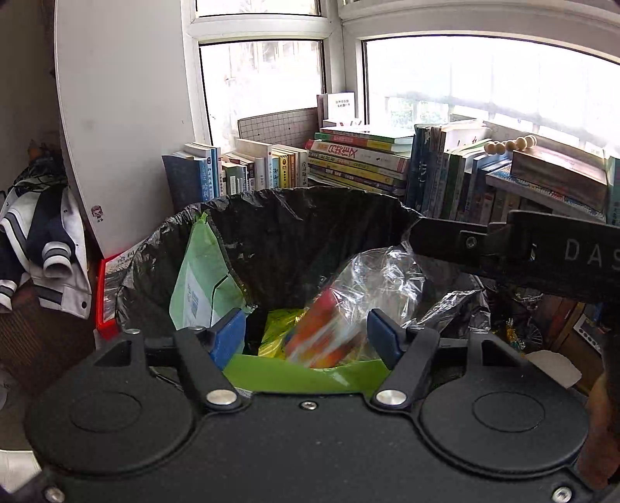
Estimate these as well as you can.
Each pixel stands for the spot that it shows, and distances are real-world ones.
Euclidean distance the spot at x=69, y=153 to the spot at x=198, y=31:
15.9 inches.
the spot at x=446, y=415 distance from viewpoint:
2.0 inches.
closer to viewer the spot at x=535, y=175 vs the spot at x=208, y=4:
The spot at x=535, y=175.
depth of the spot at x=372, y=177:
20.4 inches.
